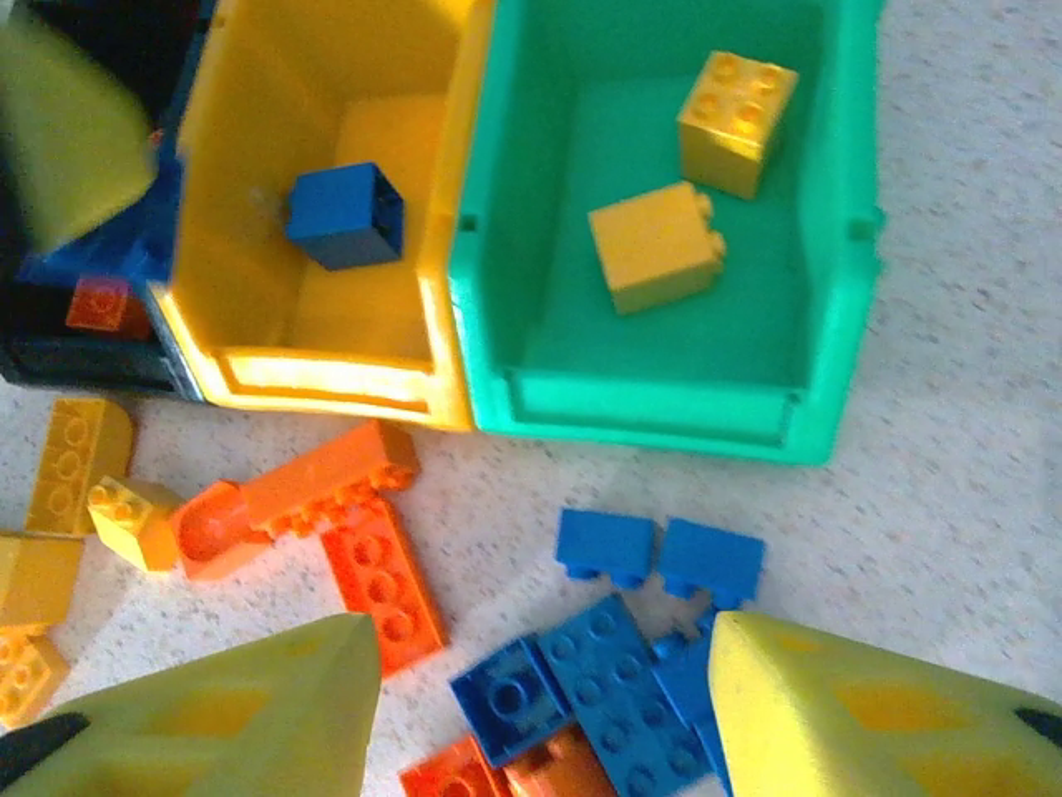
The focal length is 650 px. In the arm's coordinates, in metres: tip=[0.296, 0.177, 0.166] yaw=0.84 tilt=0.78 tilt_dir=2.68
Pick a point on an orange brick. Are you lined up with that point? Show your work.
Orange brick: pixel (370, 555)
Where the gripper would land if lowered vertically: (648, 615)
Gap right in the picture ≈ -0.109 m
Gap up in the picture ≈ 0.023 m
Picture right, in the arm's axes = (cos(yaw), sin(yaw)) = (cos(0.84), sin(0.84)) = (0.667, 0.745)
Picture up, in the arm's axes = (-sin(yaw), cos(yaw)) = (-0.745, 0.667)
Move = gap right × picture right + gap up × picture up = -0.109 × (0.667, 0.745) + 0.023 × (-0.745, 0.667) = (-0.090, -0.066) m
New position = tip + move = (0.296, 0.177) + (-0.090, -0.066) = (0.206, 0.111) m
Distance to move = √((-0.090)² + (-0.066)²) = 0.112 m
Lined up (within 0.02 m)? 0.112 ≥ 0.02, so no
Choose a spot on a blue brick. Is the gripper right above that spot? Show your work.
Blue brick: pixel (599, 543)
Where the gripper would land if lowered vertically: (648, 615)
Gap right in the picture ≈ -0.011 m
Gap up in the picture ≈ 0.023 m
Picture right, in the arm's axes = (cos(yaw), sin(yaw)) = (cos(0.84), sin(0.84)) = (0.667, 0.745)
Picture up, in the arm's axes = (-sin(yaw), cos(yaw)) = (-0.745, 0.667)
Move = gap right × picture right + gap up × picture up = -0.011 × (0.667, 0.745) + 0.023 × (-0.745, 0.667) = (-0.024, 0.007) m
New position = tip + move = (0.296, 0.177) + (-0.024, 0.007) = (0.272, 0.184) m
Distance to move = √((-0.024)² + 0.007²) = 0.025 m
Lined up (within 0.02 m)? 0.025 ≥ 0.02, so no
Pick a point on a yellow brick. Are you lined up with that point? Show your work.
Yellow brick: pixel (732, 112)
Where the gripper would land if lowered vertically: (648, 615)
Gap right in the picture ≈ 0.043 m
Gap up in the picture ≈ 0.172 m
Picture right, in the arm's axes = (cos(yaw), sin(yaw)) = (cos(0.84), sin(0.84)) = (0.667, 0.745)
Picture up, in the arm's axes = (-sin(yaw), cos(yaw)) = (-0.745, 0.667)
Move = gap right × picture right + gap up × picture up = 0.043 × (0.667, 0.745) + 0.172 × (-0.745, 0.667) = (-0.099, 0.147) m
New position = tip + move = (0.296, 0.177) + (-0.099, 0.147) = (0.197, 0.324) m
Distance to move = √((-0.099)² + 0.147²) = 0.177 m
Lined up (within 0.02 m)? 0.177 ≥ 0.02, so no
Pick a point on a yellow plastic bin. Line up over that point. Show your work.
Yellow plastic bin: pixel (319, 83)
Where the gripper would land if lowered vertically: (648, 615)
Gap right in the picture ≈ -0.139 m
Gap up in the picture ≈ 0.241 m
Picture right, in the arm's axes = (cos(yaw), sin(yaw)) = (cos(0.84), sin(0.84)) = (0.667, 0.745)
Picture up, in the arm's axes = (-sin(yaw), cos(yaw)) = (-0.745, 0.667)
Move = gap right × picture right + gap up × picture up = -0.139 × (0.667, 0.745) + 0.241 × (-0.745, 0.667) = (-0.272, 0.057) m
New position = tip + move = (0.296, 0.177) + (-0.272, 0.057) = (0.024, 0.234) m
Distance to move = √((-0.272)² + 0.057²) = 0.278 m
Lined up to begin with (within 0.02 m)? 0.278 ≥ 0.02, so no
